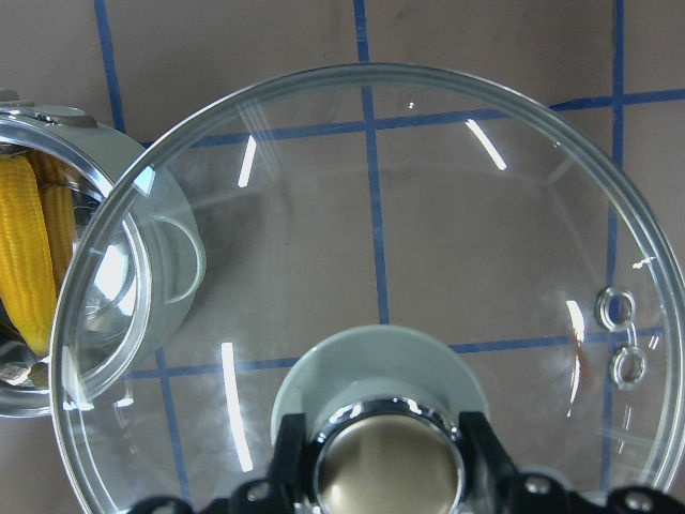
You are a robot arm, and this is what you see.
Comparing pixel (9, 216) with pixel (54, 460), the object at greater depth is pixel (54, 460).
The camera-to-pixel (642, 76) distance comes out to 46.5 centimeters.
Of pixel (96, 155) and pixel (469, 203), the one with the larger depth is pixel (469, 203).
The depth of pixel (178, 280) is 39.6 centimeters.
